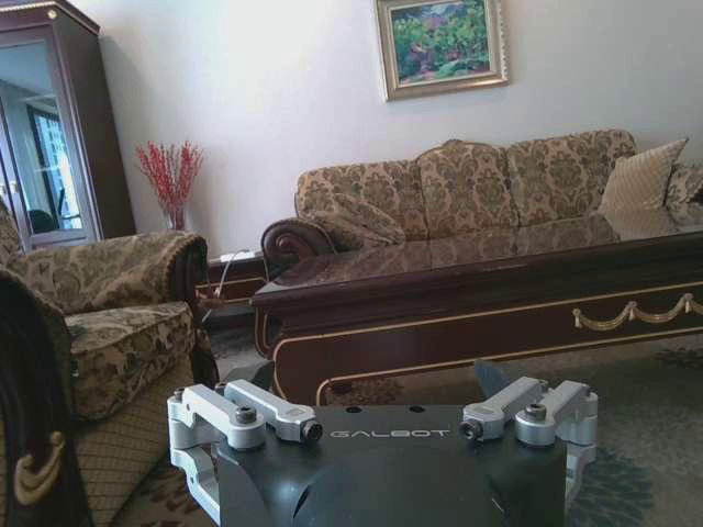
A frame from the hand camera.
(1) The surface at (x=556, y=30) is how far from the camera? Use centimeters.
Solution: 279.8
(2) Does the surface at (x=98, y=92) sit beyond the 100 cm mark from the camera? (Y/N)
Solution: Y
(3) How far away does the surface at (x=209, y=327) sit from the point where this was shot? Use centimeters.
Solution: 283.8
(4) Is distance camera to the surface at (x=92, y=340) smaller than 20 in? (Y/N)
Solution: N
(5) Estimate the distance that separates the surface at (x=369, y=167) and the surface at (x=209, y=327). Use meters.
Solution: 1.460
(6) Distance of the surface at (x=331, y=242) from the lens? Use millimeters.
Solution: 2115
